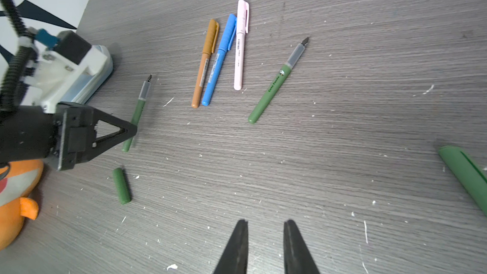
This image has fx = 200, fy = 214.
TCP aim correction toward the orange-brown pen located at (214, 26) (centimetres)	9.2 left, 5.8 up
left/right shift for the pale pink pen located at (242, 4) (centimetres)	4.4 left
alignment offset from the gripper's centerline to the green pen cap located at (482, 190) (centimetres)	15.8 right, 2.7 down
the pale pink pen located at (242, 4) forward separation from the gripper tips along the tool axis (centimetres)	28.7
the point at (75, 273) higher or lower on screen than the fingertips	lower
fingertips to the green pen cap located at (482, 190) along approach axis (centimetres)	5.0
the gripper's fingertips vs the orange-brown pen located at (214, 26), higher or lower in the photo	lower
